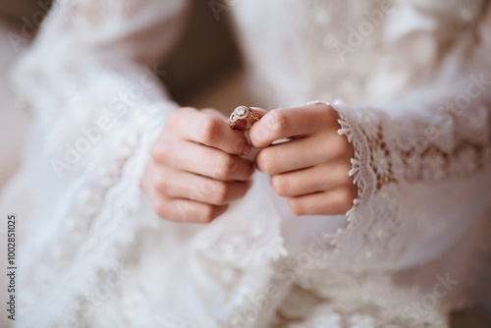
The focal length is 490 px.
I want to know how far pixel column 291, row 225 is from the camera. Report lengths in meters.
0.42 m
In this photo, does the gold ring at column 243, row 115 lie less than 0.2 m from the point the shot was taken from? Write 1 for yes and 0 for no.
0
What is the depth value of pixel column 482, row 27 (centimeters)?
49 cm
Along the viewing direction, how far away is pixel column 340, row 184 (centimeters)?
36 cm
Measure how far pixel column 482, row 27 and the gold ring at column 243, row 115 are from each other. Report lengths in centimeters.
30 cm
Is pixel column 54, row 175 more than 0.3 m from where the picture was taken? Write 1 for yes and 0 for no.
1
